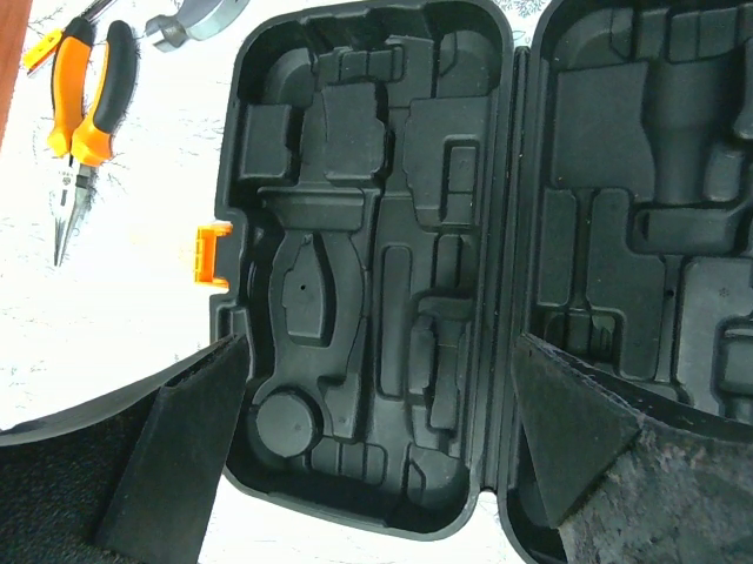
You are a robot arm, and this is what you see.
Query: Along the approach direction, how far is the screwdriver at pixel (35,58) past the fingertips in inches?
Result: 9.7 in
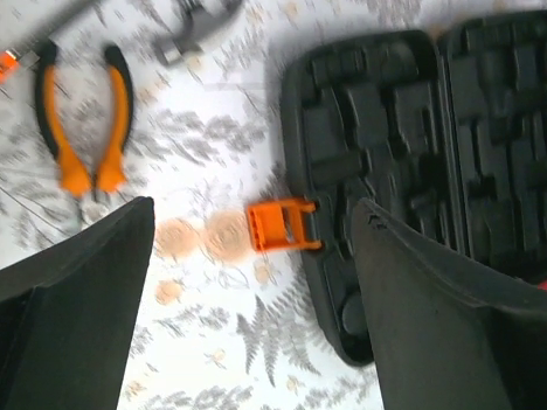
Query: Along the approach direction, how far is the black tool case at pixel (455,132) past the fingertips in inches?
Result: 7.0 in
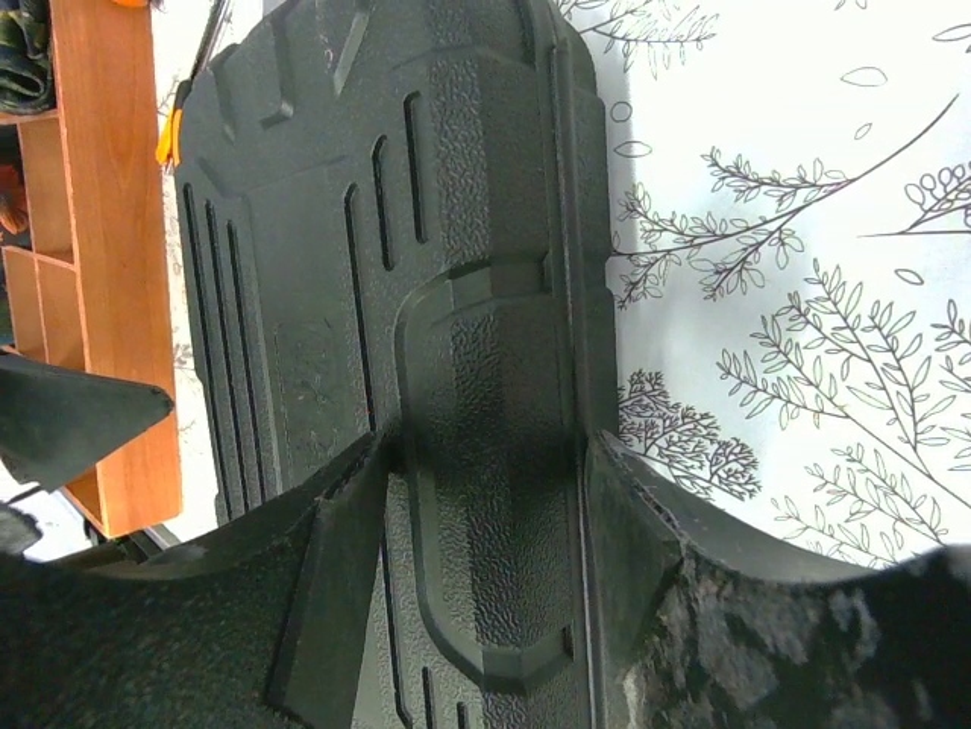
Query: Along the approach direction, how far is the dark patterned cloth at pixel (32,34) past the fingertips in inches?
Result: 9.6 in
